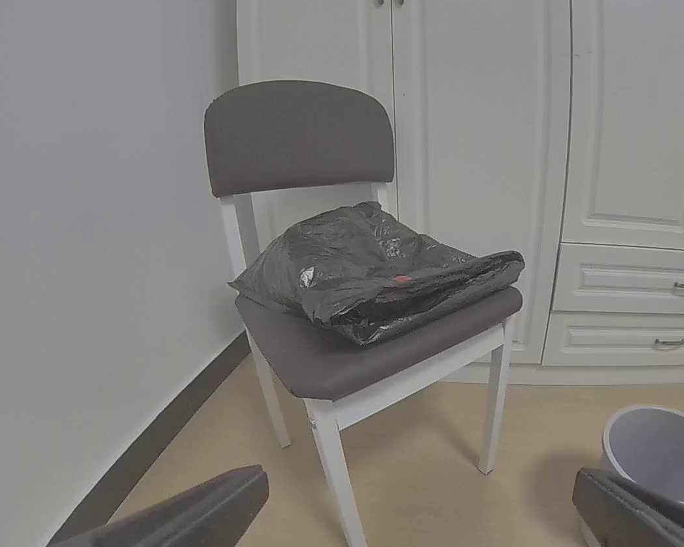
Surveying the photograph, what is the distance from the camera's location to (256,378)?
110.8 centimetres

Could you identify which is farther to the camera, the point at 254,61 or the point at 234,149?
the point at 254,61

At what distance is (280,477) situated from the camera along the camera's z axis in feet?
2.324

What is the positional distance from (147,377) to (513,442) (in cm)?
94.2

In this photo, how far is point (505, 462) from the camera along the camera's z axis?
0.633m

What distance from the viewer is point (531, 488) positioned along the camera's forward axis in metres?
0.549

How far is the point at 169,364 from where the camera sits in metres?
0.904

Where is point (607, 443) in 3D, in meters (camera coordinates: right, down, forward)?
(0.394, 0.258, 0.371)

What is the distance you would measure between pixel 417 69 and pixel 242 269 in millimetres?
564

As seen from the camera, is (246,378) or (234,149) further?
(246,378)

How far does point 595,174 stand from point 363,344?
27.08 inches

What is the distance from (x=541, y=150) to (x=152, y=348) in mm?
1073

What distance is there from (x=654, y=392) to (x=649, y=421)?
0.481 m

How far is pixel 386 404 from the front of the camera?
40.2cm

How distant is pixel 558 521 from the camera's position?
46.0cm

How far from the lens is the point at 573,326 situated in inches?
29.81

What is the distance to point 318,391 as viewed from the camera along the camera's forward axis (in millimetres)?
332

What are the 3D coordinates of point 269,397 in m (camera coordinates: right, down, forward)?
(-0.170, 0.274, 0.744)

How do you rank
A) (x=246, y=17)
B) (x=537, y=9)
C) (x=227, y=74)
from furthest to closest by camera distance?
(x=227, y=74) > (x=246, y=17) > (x=537, y=9)

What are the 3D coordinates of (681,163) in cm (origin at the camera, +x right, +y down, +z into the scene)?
(77.8, -29.2, 53.5)

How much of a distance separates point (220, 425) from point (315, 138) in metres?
0.786

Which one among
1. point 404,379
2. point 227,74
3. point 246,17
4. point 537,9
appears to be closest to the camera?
point 404,379

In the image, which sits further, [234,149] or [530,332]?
[530,332]
